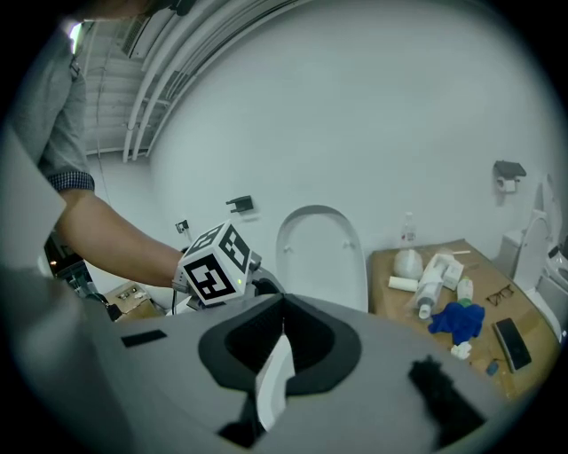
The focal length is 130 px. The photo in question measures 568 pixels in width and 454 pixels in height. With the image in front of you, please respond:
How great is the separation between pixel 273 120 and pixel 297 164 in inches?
13.06

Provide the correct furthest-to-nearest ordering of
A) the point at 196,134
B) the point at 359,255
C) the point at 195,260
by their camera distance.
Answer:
the point at 196,134 → the point at 359,255 → the point at 195,260

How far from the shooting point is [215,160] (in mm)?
967

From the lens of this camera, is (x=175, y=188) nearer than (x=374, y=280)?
No

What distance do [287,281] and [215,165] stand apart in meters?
1.047

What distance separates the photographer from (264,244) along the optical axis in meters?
0.993

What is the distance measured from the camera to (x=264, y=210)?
90.6 centimetres

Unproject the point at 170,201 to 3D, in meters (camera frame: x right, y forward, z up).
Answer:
(-1.635, 1.523, 0.343)

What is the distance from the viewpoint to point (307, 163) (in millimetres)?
700

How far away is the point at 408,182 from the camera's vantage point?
1.658 feet

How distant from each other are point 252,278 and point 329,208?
1.266ft

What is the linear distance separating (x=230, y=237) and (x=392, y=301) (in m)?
0.504

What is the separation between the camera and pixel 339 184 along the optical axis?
2.174ft

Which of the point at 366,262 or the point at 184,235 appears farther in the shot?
the point at 184,235

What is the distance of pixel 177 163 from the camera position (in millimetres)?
1228

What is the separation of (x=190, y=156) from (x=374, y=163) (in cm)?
156.5

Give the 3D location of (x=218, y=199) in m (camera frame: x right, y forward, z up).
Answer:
(-0.588, 1.070, 0.233)

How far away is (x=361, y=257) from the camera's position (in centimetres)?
45.4

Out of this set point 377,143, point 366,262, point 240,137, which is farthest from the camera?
point 240,137

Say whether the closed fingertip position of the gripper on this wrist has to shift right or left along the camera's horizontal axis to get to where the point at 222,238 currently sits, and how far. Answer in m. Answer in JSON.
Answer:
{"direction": "left", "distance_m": 0.069}

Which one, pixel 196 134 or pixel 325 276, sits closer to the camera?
pixel 325 276

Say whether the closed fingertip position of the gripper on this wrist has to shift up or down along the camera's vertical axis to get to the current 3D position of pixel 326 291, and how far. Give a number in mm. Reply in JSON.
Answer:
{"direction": "down", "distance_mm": 233}

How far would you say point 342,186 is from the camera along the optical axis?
660mm

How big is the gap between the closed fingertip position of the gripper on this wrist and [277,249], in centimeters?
47.9

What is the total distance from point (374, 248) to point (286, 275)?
50.6 centimetres

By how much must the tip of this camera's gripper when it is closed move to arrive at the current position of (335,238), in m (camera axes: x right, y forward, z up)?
(0.195, 0.397, 0.002)

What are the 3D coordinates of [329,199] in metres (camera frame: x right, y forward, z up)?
(0.235, 0.706, 0.143)
